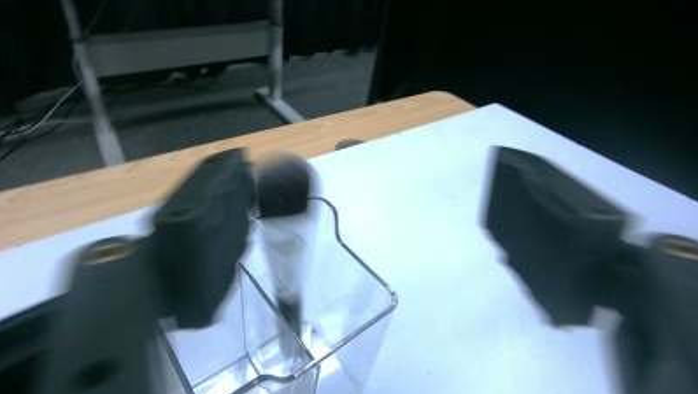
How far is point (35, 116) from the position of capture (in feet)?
5.144

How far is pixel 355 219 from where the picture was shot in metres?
0.325

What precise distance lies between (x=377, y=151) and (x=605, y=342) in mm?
260

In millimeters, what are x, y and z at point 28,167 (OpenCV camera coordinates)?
(-1147, -107, 1327)

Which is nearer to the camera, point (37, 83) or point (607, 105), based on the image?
point (607, 105)

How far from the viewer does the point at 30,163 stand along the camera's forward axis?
1.345 metres

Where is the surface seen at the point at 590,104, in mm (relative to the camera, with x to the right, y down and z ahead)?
(547, -211, 866)

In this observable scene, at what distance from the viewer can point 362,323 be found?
183 mm

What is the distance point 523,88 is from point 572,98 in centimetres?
14.5

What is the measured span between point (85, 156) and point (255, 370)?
1.559 metres

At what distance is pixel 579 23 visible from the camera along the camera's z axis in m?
0.854

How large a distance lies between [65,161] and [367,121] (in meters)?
1.384

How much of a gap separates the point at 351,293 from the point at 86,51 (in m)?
1.535

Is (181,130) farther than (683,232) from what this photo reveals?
Yes

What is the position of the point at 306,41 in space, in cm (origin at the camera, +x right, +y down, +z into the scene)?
(-26.5, -95.6, 231.2)

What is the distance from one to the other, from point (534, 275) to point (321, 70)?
2415 mm

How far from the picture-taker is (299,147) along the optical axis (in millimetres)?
434

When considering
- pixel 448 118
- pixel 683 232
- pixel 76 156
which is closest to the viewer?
pixel 683 232

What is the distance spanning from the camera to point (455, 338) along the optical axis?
0.248 metres

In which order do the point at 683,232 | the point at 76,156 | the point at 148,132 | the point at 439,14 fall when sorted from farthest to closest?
the point at 148,132 → the point at 76,156 → the point at 439,14 → the point at 683,232

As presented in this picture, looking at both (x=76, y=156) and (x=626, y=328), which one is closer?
(x=626, y=328)

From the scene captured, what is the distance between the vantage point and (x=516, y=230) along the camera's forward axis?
88mm

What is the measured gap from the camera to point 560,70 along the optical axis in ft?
3.001
